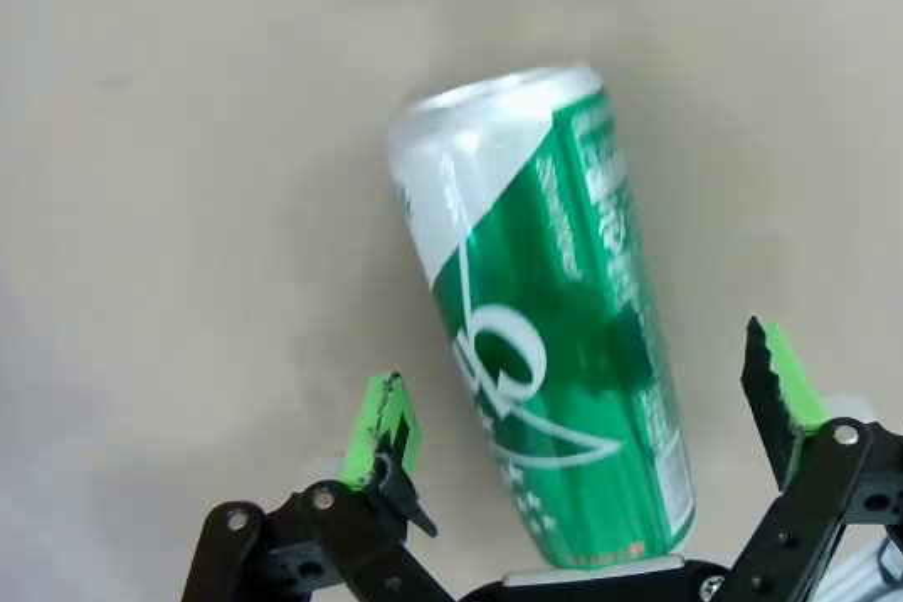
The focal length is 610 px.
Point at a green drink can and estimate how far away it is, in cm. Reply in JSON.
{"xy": [508, 168], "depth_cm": 11.6}
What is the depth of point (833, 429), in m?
0.093
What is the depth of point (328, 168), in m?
0.160
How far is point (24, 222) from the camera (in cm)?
14.6
